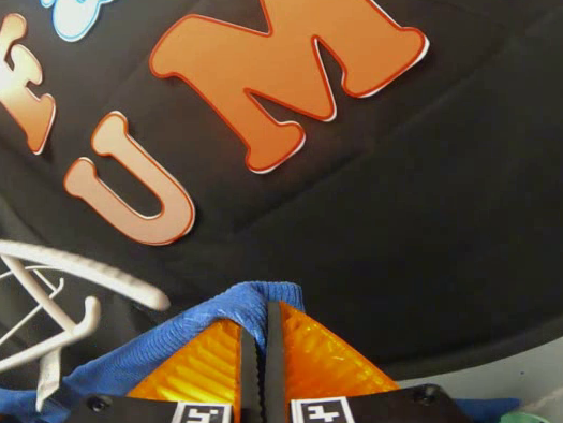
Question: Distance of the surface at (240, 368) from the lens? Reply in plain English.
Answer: Somewhere near 10 centimeters.

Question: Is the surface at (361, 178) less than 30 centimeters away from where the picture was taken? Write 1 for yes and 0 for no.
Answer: 0

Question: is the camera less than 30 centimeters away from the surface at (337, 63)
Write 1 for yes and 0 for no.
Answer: 0

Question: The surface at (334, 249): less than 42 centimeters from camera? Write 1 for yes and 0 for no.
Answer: 0

